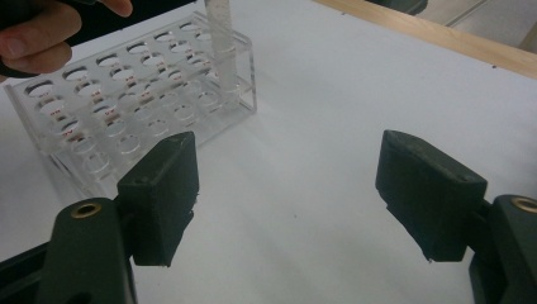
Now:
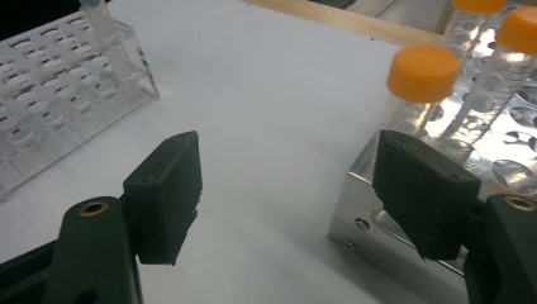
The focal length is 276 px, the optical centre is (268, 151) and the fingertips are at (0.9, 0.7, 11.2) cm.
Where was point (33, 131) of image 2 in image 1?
[140, 142]
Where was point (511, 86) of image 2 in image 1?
out of view
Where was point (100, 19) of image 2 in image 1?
[219, 29]
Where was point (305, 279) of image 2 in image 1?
out of view
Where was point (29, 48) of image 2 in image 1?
[144, 52]
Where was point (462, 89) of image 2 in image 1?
out of view
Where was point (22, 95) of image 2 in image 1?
[127, 97]
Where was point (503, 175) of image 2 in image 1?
out of view
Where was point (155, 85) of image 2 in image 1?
[255, 100]
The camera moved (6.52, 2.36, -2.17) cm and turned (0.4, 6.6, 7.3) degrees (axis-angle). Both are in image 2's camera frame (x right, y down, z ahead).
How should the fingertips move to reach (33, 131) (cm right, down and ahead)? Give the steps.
In image 1: (140, 142)
Lens distortion: small
Without the rotation = (140, 142) rotated by (-0.4, -6.6, -7.3) degrees = (99, 163)
Shift in x = 99 - 33 = 66 px
Pixels from centre = 99 - 268 = -169 px
Depth = (focal length * move right - pixels from centre * move ahead) / shift = (276 * 6.52 - (-169) * (-2.17)) / 66 = (1799.52 - 366.73) / 66 = 1432.79 / 66 = 21.7 cm
Right of the camera ≈ -18.6 cm
Down from the camera ≈ -1.7 cm
From the fingertips = (right, down, depth) - fingertips = (-18.6, -1.7, 21.7) - (0.9, 0.7, 11.2) = (-19.5, -2.4, 10.5) cm
Would the fingertips close on that exact spot? no
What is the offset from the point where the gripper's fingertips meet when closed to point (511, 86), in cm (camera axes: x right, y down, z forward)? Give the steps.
In image 1: out of view, so can't triangulate
Estimated depth ≈ 11.8 cm
Right of the camera = (x - centre x) * depth / focal length = (511 - 268) * 11.8 / 276 = 10.4 cm
Down from the camera = (y - centre y) * depth / focal length = (86 - 151) * 11.8 / 276 = -2.8 cm
From the fingertips = (right, down, depth) - fingertips = (10.4, -2.8, 11.8) - (0.9, 0.7, 11.2) = (9.5, -3.5, 0.6) cm
Would the fingertips close on that exact spot? no
